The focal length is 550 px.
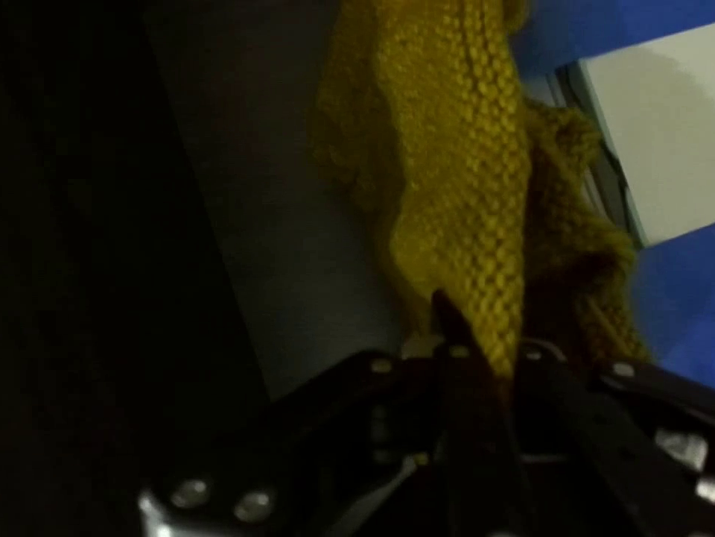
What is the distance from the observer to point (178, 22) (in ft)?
1.47

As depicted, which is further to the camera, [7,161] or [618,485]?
[7,161]

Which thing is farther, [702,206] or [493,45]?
[702,206]

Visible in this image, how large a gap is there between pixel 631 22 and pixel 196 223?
1.037ft

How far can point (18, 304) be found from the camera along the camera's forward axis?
0.593 ft

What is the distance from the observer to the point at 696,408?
105mm

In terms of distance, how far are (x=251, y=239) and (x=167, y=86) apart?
0.463 ft

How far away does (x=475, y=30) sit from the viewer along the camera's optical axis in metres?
0.14

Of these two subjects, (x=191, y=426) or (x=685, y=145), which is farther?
(x=191, y=426)

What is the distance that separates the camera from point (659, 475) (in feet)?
0.26

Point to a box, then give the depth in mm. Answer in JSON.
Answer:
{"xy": [708, 141], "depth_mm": 203}

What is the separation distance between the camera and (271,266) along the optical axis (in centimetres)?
45.6

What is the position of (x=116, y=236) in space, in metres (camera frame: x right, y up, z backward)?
(-0.119, 0.016, -0.272)

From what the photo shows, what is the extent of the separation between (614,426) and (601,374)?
2.6 cm

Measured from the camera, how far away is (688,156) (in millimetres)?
204

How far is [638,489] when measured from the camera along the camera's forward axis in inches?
3.02

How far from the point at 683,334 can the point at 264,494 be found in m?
0.18

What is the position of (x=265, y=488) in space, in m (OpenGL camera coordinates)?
(-0.015, -0.035, -0.087)
